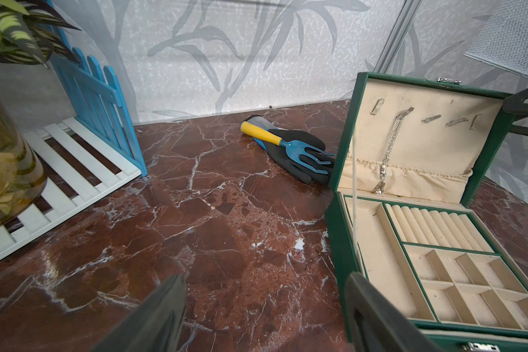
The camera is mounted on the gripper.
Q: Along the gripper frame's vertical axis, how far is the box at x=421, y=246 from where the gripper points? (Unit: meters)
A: 0.122 down
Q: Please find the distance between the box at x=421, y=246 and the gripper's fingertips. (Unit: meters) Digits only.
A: 0.281
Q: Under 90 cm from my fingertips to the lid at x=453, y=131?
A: yes
